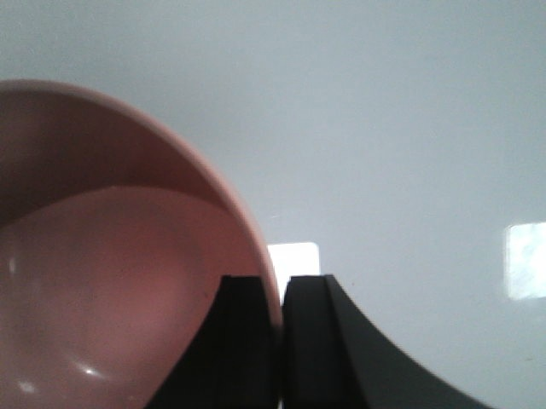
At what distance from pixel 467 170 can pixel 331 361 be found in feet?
0.803

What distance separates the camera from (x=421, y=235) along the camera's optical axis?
28.4cm

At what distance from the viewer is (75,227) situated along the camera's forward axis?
16.6cm

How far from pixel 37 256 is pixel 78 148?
49 millimetres

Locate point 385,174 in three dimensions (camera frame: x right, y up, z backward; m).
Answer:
(0.075, 0.013, -0.276)

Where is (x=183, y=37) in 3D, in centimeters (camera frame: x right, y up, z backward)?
(-5.1, 9.2, -24.7)

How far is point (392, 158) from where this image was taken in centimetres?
27.7

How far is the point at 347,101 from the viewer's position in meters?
0.268

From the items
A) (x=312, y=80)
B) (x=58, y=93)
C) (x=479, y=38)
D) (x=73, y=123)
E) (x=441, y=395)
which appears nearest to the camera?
(x=441, y=395)

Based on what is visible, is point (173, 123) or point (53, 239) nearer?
point (53, 239)

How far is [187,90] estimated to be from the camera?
24.8 cm

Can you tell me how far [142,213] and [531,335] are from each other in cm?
29.1

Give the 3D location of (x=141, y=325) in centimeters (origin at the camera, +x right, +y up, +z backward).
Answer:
(-5.1, -5.2, -16.6)

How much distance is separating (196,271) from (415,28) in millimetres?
215

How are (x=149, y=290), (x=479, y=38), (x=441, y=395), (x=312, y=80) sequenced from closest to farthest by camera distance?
1. (x=441, y=395)
2. (x=149, y=290)
3. (x=312, y=80)
4. (x=479, y=38)

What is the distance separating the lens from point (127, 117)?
22.8 centimetres

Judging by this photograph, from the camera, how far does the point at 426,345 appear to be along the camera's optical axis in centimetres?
28.9

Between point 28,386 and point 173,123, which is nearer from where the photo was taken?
point 28,386

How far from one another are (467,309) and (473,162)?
0.334 ft

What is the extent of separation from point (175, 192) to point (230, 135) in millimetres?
95

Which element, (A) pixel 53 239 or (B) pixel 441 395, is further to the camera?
(A) pixel 53 239

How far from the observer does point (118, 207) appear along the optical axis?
0.543 feet

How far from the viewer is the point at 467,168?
0.287 m
